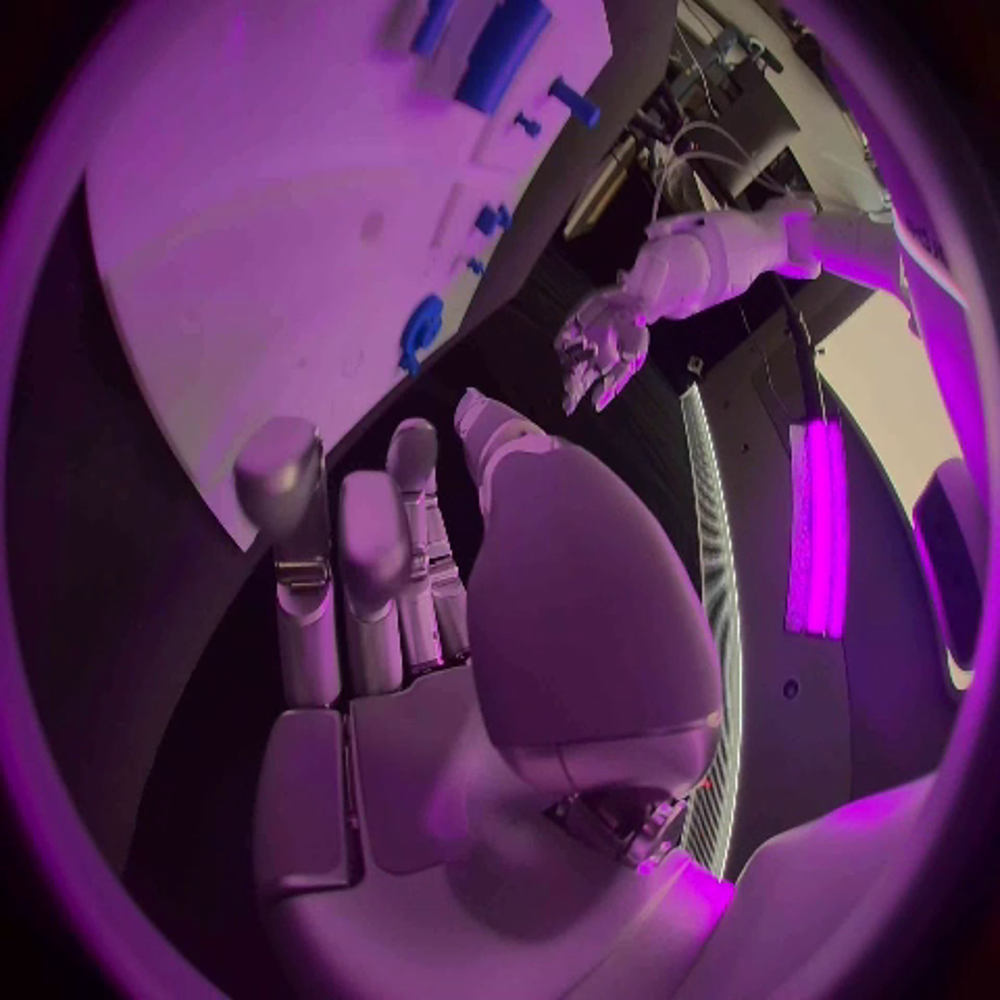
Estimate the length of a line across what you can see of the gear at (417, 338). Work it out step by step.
True size ≈ 8.2 cm
Endpoints: (402, 370), (439, 295)
Size in pixels = √((439 − 402)² + (370 − 295)²) = 84 px
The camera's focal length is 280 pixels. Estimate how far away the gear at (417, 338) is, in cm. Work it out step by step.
Depth = focal length × true size / size in pixels = 280 × 8.2 / 84 = 27.3 cm
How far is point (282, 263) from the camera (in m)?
0.090
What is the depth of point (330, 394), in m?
0.211
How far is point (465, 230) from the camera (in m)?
0.225
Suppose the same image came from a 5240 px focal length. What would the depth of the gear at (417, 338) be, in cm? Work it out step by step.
Depth = focal length × true size / size in pixels = 5240 × 8.2 / 84 = 511.5 cm
